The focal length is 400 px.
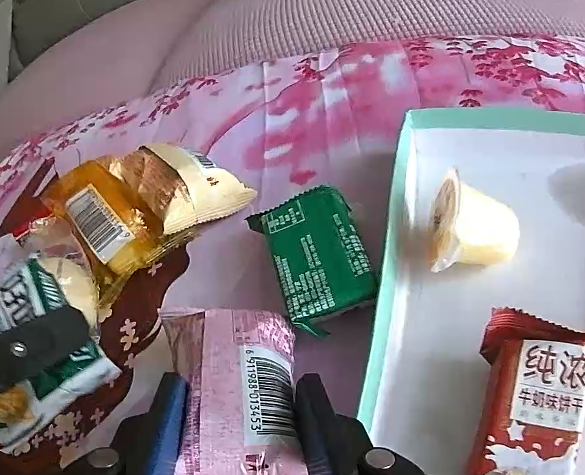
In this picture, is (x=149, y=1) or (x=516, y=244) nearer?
(x=516, y=244)

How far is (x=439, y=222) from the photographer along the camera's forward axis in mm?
167

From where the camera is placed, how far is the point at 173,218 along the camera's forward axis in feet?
0.679

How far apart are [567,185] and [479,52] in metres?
0.145

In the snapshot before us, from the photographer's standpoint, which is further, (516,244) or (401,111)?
(401,111)

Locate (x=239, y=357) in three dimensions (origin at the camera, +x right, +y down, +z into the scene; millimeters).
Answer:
(-15, 34, 108)

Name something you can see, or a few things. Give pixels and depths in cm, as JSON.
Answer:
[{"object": "small pale pudding cup", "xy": [478, 228], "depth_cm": 15.1}, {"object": "dark red milk-biscuit packet", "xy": [533, 402], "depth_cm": 11.1}, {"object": "white barcode label", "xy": [267, 396], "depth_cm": 10.1}, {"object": "dark green rectangular packet", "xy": [317, 260], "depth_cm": 17.5}, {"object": "pink cartoon-print cloth", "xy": [333, 109], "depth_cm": 27.3}]

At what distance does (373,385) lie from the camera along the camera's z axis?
0.135 meters

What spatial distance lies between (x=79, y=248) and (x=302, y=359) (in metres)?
0.140

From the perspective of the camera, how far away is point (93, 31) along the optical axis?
2.490 feet

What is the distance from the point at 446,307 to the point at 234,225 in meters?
0.131

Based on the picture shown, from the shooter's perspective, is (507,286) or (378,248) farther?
(378,248)

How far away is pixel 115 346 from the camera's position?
0.211 meters

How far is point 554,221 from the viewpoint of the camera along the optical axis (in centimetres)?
17.3

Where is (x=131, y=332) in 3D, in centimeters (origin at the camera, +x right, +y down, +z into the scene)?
(-9.3, 5.5, 21.3)

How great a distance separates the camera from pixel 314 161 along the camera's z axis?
0.815 ft

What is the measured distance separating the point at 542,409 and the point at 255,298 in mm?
145

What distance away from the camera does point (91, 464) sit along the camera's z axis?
2.50 inches
